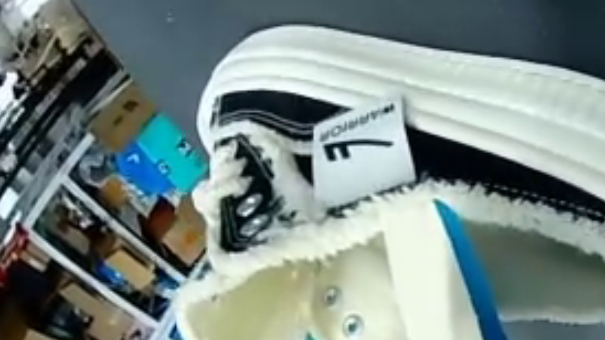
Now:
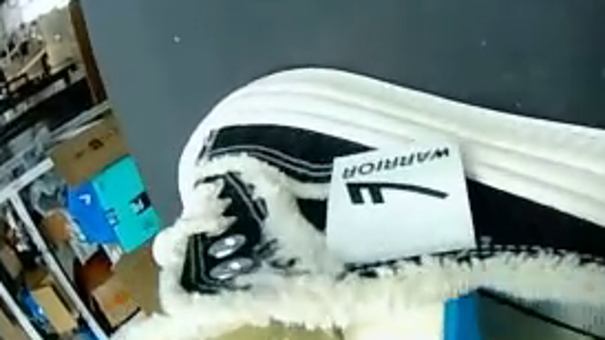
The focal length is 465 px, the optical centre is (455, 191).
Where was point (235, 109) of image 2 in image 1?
[229, 76]
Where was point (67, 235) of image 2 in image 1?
[125, 195]
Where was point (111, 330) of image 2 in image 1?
[187, 270]
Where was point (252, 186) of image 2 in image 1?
[260, 148]
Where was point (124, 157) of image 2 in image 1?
[157, 114]
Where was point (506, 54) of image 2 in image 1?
out of view
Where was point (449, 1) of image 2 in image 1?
out of view
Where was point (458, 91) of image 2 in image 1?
[395, 23]
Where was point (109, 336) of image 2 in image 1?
[188, 276]
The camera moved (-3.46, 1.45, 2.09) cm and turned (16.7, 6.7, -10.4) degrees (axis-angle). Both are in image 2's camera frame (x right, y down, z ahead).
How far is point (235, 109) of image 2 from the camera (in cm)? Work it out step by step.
In image 1: (229, 76)
Lens distortion: too large to triangulate
Depth by eye: about 17.7 cm
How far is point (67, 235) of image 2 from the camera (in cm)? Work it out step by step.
In image 1: (125, 195)
Lens distortion: too large to triangulate
Depth by eye: about 188.9 cm
